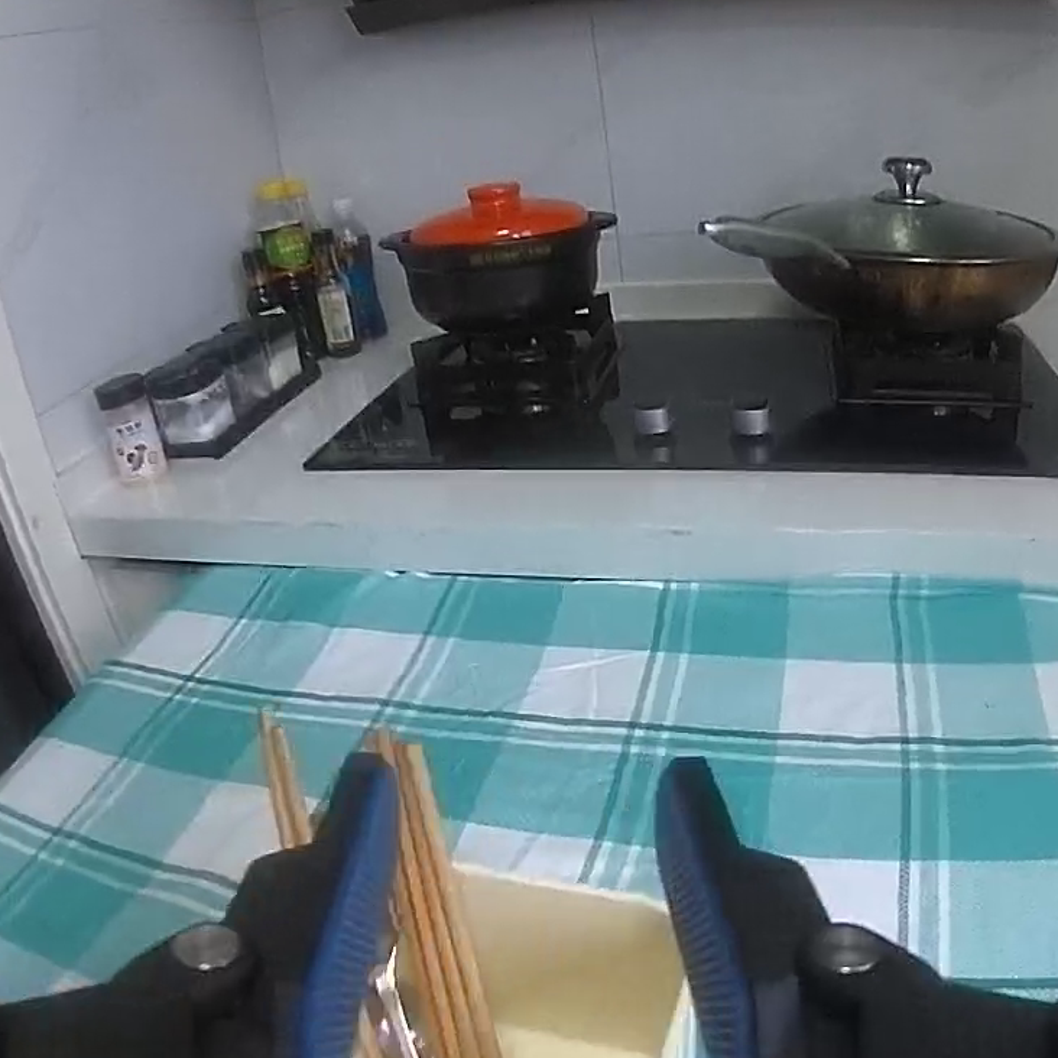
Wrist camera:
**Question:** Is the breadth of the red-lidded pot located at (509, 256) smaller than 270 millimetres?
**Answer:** yes

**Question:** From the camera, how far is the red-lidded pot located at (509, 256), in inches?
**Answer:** 33.0

